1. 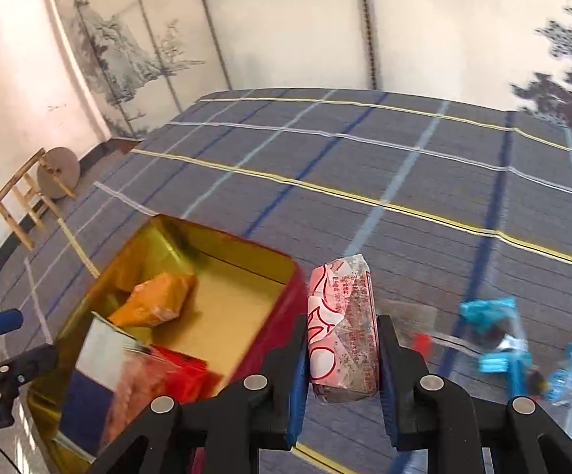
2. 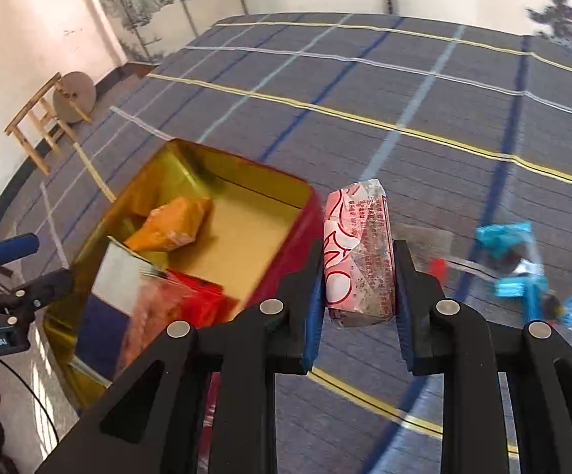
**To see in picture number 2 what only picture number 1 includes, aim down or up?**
up

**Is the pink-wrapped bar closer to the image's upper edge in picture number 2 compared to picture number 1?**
yes

